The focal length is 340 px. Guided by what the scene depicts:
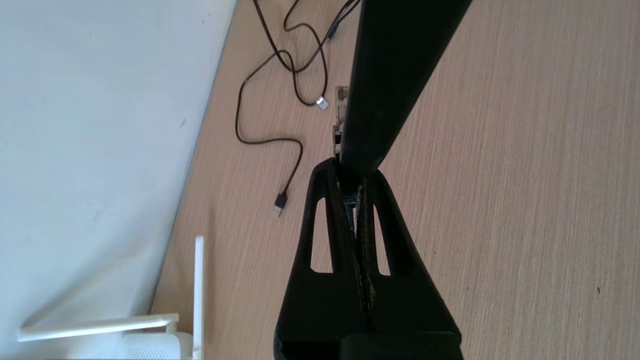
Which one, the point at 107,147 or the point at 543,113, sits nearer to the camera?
the point at 543,113

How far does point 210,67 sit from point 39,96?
0.838ft

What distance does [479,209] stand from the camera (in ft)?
1.13

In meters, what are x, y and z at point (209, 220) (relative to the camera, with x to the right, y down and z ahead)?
(-0.169, 0.061, 0.510)

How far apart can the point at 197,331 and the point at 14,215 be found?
0.803 ft

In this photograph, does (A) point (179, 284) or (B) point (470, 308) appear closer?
(B) point (470, 308)

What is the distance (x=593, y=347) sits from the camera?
0.28m

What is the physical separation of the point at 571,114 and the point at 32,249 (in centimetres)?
58.5

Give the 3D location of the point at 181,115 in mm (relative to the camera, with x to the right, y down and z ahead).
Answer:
(-217, -102, 528)

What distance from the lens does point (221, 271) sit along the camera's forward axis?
476 millimetres

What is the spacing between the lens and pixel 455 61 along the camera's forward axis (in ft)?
1.29

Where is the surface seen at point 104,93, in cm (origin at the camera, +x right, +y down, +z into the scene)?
(-27.3, -10.9, 42.3)

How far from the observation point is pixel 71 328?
0.39 m

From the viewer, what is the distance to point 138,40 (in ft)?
1.49

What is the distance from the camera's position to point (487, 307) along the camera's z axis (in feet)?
1.04

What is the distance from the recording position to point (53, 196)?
1.263 feet

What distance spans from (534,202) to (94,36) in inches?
20.64

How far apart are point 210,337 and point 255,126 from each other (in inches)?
12.06

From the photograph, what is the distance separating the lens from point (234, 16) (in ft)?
1.94

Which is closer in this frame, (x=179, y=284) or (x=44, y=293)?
(x=44, y=293)

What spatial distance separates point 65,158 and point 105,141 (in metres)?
0.05
